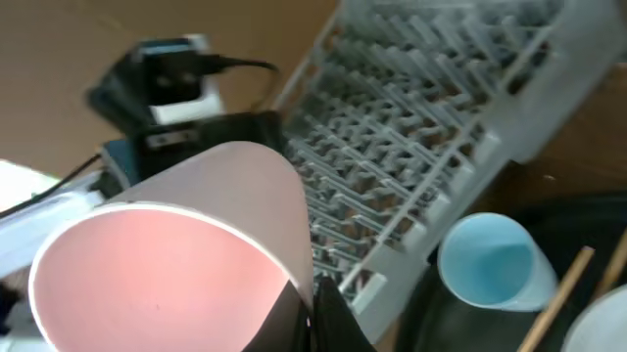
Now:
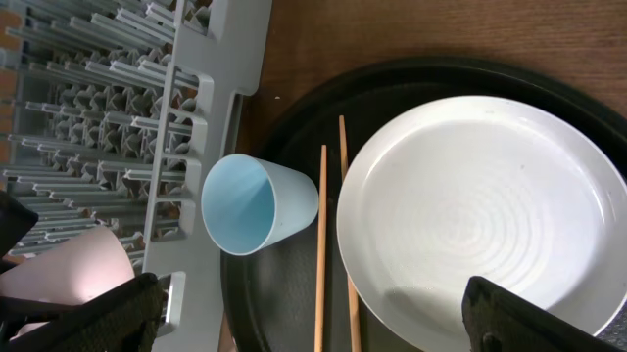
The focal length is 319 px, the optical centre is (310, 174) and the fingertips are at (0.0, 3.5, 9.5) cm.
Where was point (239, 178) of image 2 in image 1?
[494, 234]
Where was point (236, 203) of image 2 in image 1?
[475, 251]
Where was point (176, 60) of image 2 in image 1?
[483, 115]
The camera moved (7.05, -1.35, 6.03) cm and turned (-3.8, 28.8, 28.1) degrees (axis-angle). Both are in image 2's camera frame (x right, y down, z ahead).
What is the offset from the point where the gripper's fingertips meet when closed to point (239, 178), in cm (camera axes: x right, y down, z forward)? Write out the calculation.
Match in image 1: (494, 234)
Lens distortion: small
Corrected for the turn = (494, 234) rotated by (3.8, -28.8, -28.1) degrees = (322, 161)
Disparity in x = 322 - 239 = 83 px
Pixels from centre = 322 - 310 = 12 px
Depth = (focal length × move right - pixels from centre × move ahead) / disparity = (319 × 7.05 - 12 × 6.03) / 83 = (2248.95 - 72.36) / 83 = 2176.59 / 83 = 26.2 cm
Right of the camera = (x - centre x) × depth / focal length = (239 - 310) × 26.2 / 319 = -5.8 cm
Down from the camera = (y - centre y) × depth / focal length = (178 - 174) × 26.2 / 319 = 0.3 cm
From the fingertips = (right, down, depth) - fingertips = (-5.8, 0.3, 26.2) - (0.0, 3.5, 9.5) = (-5.8, -3.2, 16.7) cm
Between the fingers? no
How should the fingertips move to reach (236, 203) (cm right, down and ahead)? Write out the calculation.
Match in image 1: (475, 251)
Lens distortion: small
Corrected for the turn = (475, 251) rotated by (3.8, -28.8, -28.1) degrees = (316, 182)
Disparity in x = 316 - 236 = 80 px
Pixels from centre = 316 - 310 = 6 px
Depth = (focal length × move right - pixels from centre × move ahead) / disparity = (319 × 7.05 - 6 × 6.03) / 80 = (2248.95 - 36.18) / 80 = 2212.77 / 80 = 27.7 cm
Right of the camera = (x - centre x) × depth / focal length = (236 - 310) × 27.7 / 319 = -6.4 cm
Down from the camera = (y - centre y) × depth / focal length = (203 - 174) × 27.7 / 319 = 2.5 cm
From the fingertips = (right, down, depth) - fingertips = (-6.4, 2.5, 27.7) - (0.0, 3.5, 9.5) = (-6.4, -1.0, 18.2) cm
Between the fingers? no
